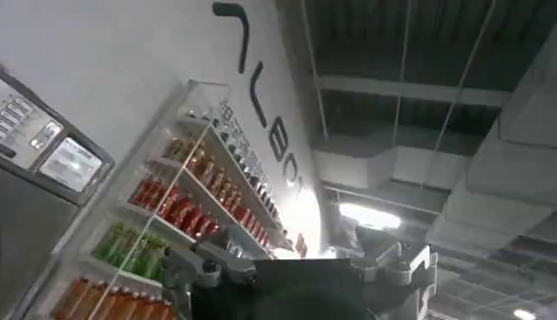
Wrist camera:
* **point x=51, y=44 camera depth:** 129.8 cm
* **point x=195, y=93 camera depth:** 213.7 cm
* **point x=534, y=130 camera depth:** 235.5 cm
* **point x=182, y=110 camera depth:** 206.6 cm
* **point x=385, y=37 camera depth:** 405.1 cm
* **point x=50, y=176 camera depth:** 59.7 cm
